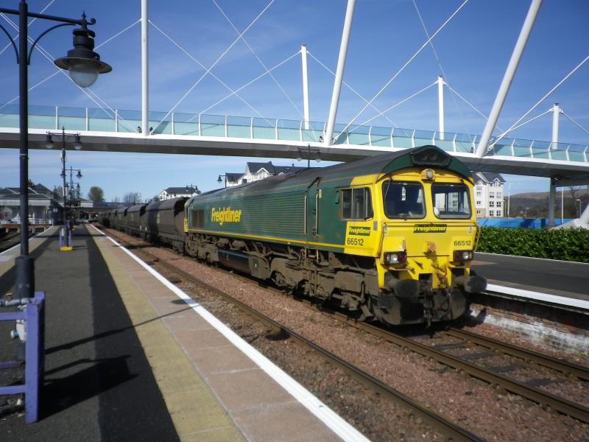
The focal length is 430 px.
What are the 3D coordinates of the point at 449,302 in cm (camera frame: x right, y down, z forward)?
(310, 163, 858)

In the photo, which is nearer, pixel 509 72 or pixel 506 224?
pixel 509 72

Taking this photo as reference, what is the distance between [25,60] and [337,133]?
23943 millimetres

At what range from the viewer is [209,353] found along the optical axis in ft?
23.2

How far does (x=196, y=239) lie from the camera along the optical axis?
2123 centimetres

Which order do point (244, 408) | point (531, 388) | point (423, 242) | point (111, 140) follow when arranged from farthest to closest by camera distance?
point (111, 140), point (423, 242), point (531, 388), point (244, 408)

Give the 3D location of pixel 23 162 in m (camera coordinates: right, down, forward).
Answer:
(-3.58, -0.77, 5.66)

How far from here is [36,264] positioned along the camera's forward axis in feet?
63.9

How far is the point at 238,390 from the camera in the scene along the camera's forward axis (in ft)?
18.4

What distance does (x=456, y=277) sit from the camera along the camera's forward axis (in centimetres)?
873

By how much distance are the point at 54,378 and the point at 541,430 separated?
6434 mm

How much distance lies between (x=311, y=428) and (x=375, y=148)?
2452 cm

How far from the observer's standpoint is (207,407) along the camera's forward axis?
5.12 meters

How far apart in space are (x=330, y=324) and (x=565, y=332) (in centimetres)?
467

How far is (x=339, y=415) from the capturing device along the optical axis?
5.21 m

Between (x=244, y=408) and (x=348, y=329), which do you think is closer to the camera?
(x=244, y=408)

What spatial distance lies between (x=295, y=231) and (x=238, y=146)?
53.3ft

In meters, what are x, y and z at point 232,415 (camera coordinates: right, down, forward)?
(-0.71, 2.22, 4.92)

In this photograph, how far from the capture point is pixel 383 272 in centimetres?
804

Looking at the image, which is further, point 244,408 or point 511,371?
point 511,371

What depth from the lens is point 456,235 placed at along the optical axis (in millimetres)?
8852

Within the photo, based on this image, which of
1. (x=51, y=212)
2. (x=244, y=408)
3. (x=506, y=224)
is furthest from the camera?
(x=51, y=212)

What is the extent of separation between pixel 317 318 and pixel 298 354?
2.50 metres
